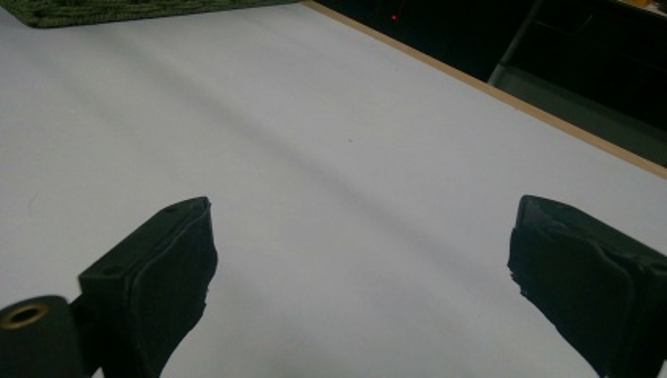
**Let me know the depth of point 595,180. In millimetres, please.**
roughly 313 millimetres

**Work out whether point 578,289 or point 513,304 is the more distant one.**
point 513,304

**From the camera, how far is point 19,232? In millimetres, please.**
roughly 148 millimetres

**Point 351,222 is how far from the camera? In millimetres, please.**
roughly 199 millimetres

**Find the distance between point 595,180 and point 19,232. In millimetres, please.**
roughly 415 millimetres

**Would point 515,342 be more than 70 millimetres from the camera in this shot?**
yes

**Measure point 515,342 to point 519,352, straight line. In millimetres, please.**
roughly 5 millimetres

